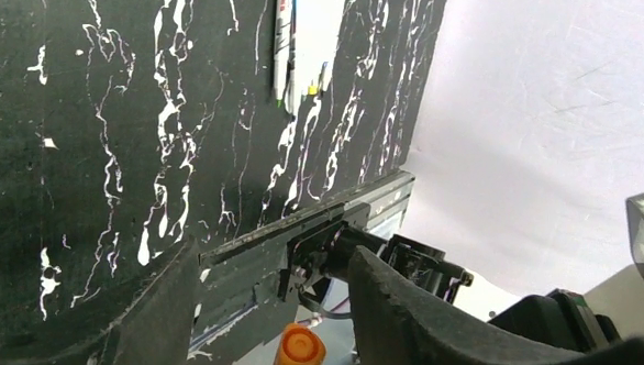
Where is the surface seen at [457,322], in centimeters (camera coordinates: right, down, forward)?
(2.4, 2.5, 8.8)

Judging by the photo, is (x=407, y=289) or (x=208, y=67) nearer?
(x=407, y=289)

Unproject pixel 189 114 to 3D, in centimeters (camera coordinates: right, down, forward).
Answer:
(-8.0, -4.1, 28.1)

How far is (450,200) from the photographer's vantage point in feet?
2.525

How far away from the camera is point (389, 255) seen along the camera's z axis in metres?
0.508

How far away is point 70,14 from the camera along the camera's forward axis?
0.195 meters

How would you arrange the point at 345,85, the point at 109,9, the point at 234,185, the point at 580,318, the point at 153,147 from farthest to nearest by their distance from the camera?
the point at 345,85 → the point at 234,185 → the point at 153,147 → the point at 109,9 → the point at 580,318

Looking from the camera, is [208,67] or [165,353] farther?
[208,67]

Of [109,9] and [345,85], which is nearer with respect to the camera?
[109,9]

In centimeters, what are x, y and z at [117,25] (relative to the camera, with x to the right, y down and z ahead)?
(-9.7, -7.4, 21.8)

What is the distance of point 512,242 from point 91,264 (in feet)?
2.097

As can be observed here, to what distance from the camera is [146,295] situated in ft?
0.312

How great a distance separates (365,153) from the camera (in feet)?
1.895

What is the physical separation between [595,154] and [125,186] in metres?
0.627

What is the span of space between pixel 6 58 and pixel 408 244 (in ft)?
1.320

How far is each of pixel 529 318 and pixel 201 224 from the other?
0.732ft

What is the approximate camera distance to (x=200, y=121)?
292 mm

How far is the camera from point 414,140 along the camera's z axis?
0.773 metres

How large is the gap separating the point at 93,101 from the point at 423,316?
7.55 inches

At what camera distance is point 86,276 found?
0.804 ft

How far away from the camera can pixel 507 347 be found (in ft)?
0.237

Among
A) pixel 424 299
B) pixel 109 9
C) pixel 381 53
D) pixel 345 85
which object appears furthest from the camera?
pixel 381 53

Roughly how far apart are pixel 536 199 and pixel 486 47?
228mm
